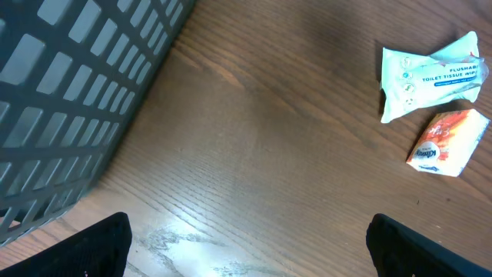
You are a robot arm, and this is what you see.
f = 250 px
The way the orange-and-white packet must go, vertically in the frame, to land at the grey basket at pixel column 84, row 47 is up.
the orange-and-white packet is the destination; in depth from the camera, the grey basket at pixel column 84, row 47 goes farther
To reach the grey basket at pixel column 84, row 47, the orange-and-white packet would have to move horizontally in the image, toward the left.
